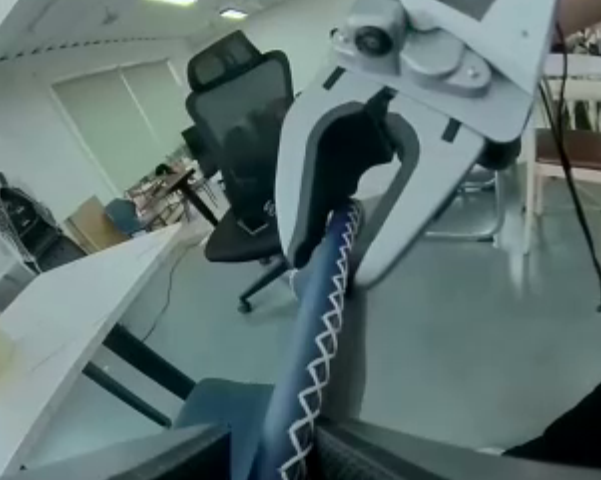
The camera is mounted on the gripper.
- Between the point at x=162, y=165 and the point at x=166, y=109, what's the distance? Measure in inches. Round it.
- 50 in
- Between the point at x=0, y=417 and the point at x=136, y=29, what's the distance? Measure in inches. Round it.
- 220 in
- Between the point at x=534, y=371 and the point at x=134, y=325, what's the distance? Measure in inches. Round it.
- 85 in
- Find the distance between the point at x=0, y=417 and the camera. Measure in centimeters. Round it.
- 25 cm
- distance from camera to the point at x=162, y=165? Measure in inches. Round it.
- 188 in
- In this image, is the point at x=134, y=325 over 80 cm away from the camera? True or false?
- True
